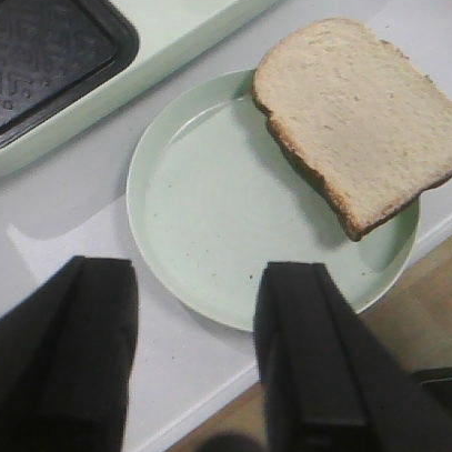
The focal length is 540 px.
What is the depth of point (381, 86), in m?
0.352
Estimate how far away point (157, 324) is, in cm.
33.5
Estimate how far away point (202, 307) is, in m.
0.319
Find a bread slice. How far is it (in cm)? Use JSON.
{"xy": [365, 123], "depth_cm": 34.3}
